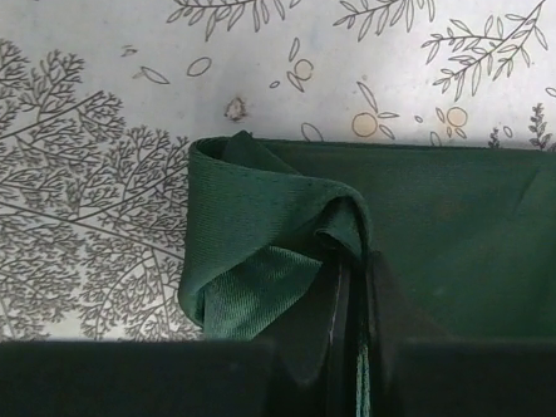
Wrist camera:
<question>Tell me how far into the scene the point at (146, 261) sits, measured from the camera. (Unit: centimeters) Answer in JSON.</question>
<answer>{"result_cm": 17.0}</answer>
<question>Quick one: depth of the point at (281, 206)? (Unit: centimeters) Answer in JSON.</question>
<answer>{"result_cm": 13.8}</answer>
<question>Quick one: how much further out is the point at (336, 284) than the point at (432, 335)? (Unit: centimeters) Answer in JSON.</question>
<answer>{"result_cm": 3.0}</answer>
